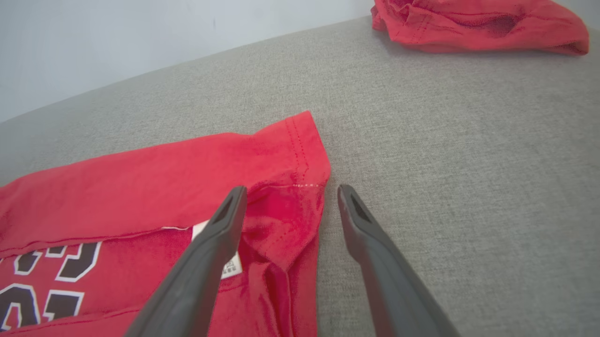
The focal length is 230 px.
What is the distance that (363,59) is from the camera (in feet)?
0.72

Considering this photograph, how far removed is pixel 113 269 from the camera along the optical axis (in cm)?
14.4

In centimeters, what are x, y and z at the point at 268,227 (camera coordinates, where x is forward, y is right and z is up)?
(13.3, -1.9, -2.4)

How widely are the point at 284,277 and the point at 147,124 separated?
213 millimetres

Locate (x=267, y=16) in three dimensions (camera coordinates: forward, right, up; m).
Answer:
(0.434, -0.065, 0.325)

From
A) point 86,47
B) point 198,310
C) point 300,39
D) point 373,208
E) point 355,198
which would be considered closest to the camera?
point 198,310

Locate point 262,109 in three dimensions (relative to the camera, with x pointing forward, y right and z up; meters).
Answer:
(0.202, -0.035, 0.068)

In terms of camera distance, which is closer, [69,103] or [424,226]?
[424,226]

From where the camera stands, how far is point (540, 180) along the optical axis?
12.0 centimetres

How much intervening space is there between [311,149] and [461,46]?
6.23 inches

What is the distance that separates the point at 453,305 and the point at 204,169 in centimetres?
16.7

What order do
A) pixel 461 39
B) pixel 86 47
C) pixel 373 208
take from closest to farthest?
pixel 373 208, pixel 461 39, pixel 86 47

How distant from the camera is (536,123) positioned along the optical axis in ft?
0.46

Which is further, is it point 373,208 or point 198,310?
point 373,208

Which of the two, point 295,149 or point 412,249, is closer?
point 412,249

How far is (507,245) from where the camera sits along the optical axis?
107 mm

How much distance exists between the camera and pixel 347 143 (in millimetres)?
160

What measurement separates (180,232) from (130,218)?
4.2 cm

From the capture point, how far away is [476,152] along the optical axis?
0.449 ft

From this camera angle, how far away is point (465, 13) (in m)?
0.18

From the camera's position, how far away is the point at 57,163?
0.734 ft

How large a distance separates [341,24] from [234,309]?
0.34 metres

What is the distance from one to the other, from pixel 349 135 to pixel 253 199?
0.264ft
